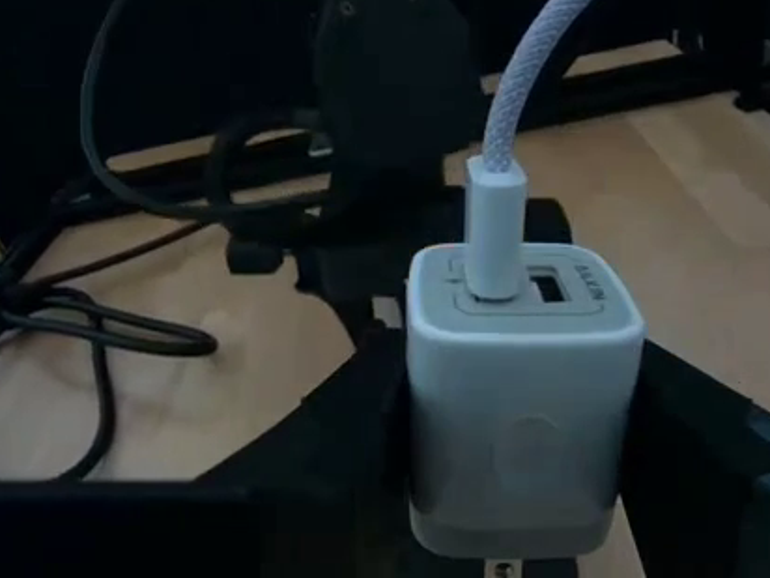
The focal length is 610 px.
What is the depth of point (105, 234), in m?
0.587
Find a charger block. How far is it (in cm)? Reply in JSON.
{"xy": [518, 380], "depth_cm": 7.8}
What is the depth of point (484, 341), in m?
0.077
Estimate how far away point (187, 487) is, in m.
0.035
